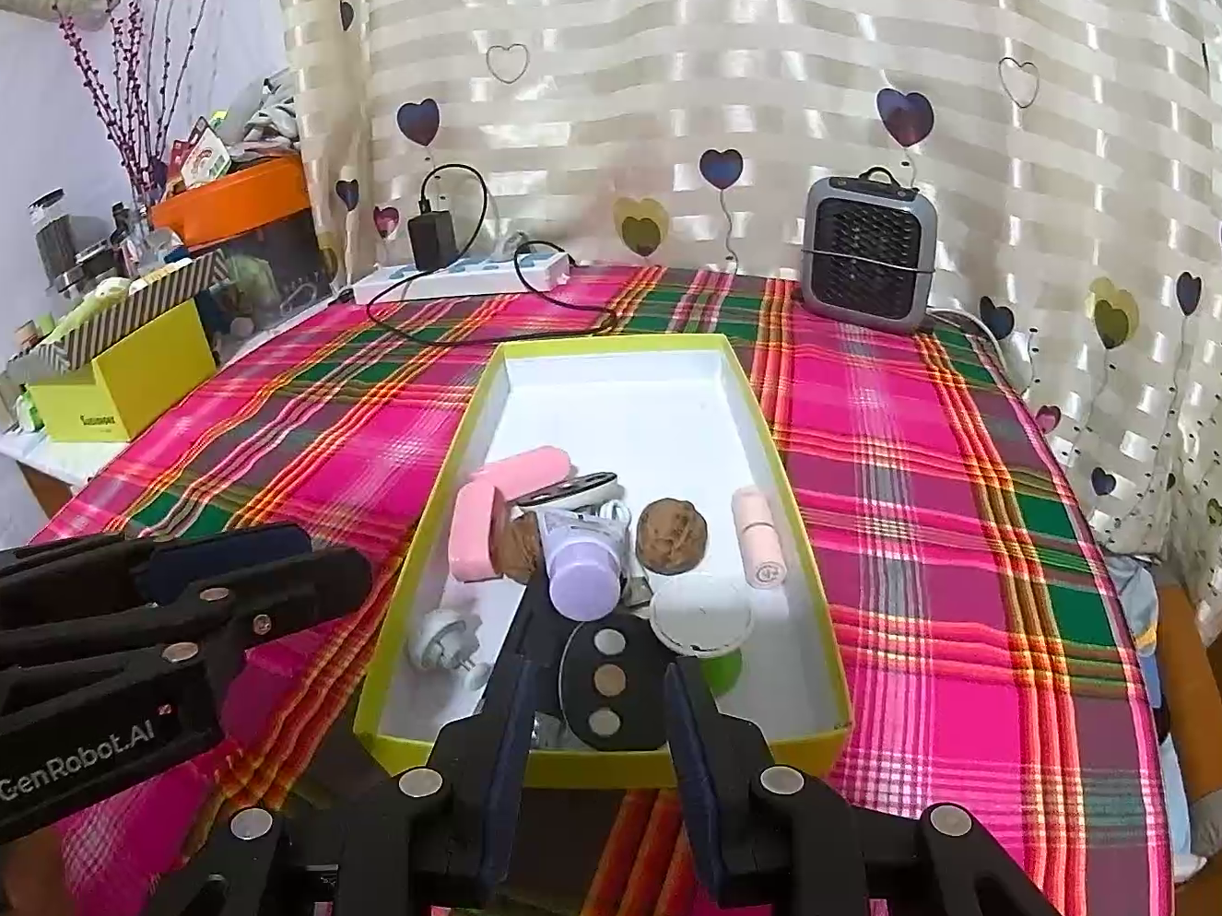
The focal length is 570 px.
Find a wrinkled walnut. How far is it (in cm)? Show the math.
Pixel: (672, 531)
Edge pixels: (636, 536), (707, 536)
Apparent span = 707 - 636 = 71 px
Actual span: about 2.9 cm
Distance = focal length * actual span / apparent span = 570 * 2.9 / 71 = 23.3 cm
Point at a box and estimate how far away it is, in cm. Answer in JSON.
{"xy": [139, 377], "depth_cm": 41.5}
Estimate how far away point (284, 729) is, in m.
0.192
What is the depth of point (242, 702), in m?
0.201
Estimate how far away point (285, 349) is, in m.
0.524
